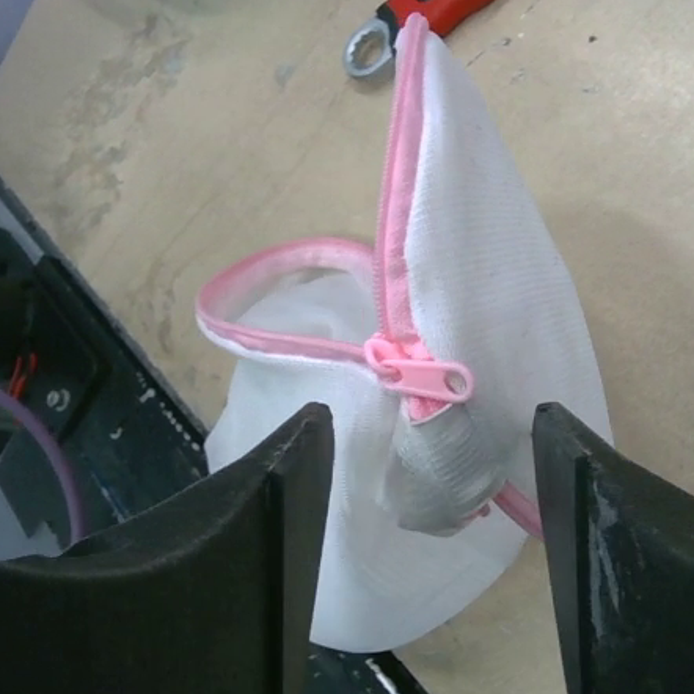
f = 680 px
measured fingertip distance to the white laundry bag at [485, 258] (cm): 3.8
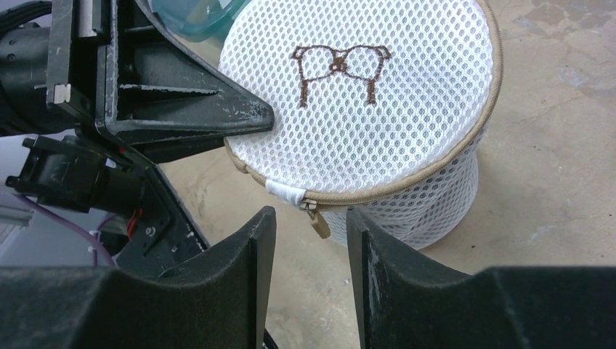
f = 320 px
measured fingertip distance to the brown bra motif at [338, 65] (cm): 8.5
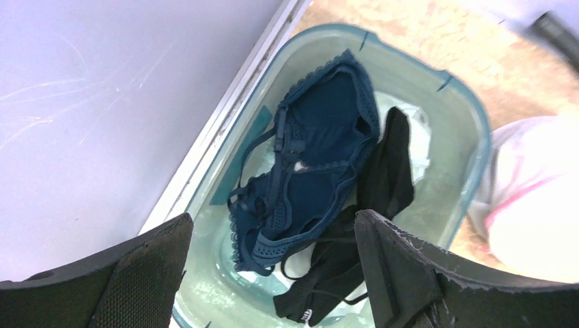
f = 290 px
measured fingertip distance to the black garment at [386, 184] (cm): 15.3
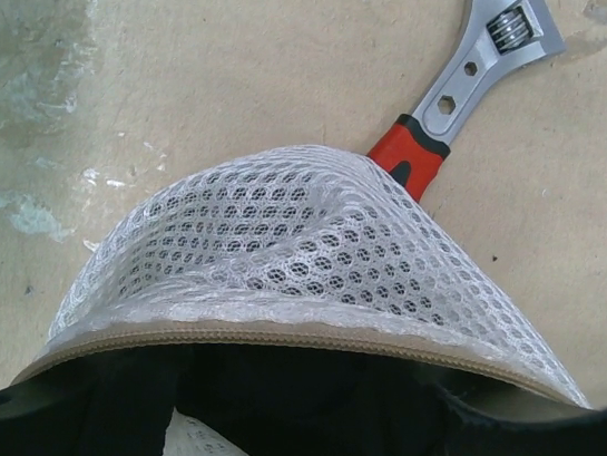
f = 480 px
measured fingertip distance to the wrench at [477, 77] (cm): 15.2
